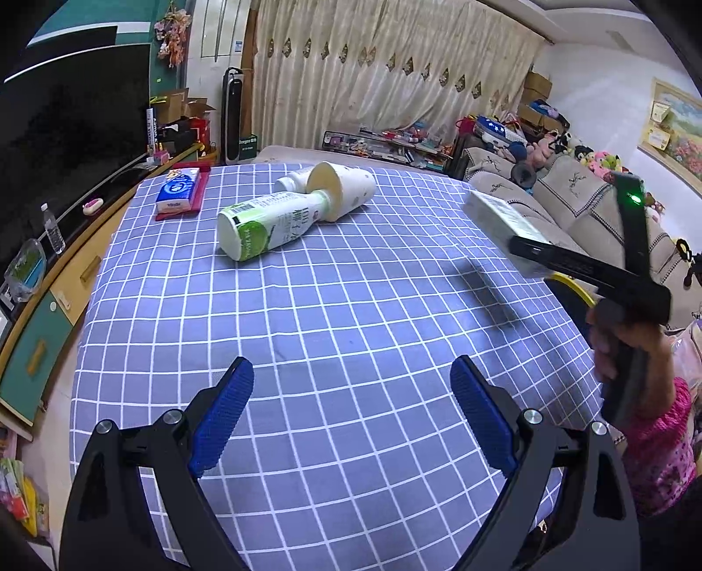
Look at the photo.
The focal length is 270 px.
[INFO] point 179,249 vs point 363,98 closest: point 179,249
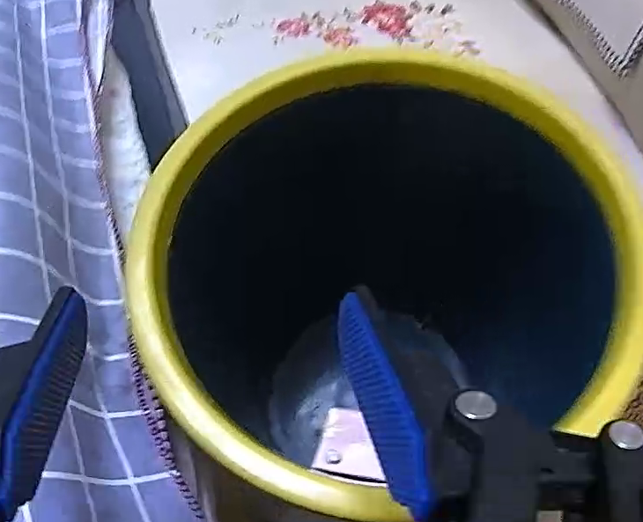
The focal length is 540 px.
[INFO] point 158,125 vs point 453,259 closest: point 453,259
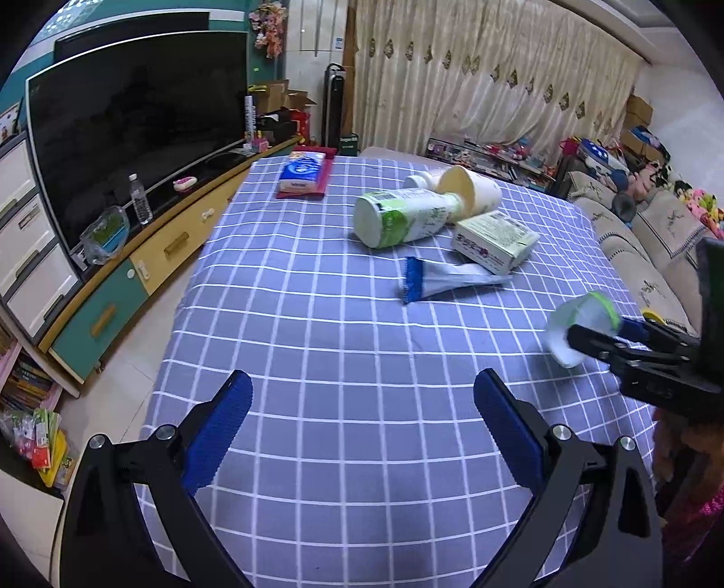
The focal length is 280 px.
[INFO] point 194,294 vs point 438,420 closest: point 438,420
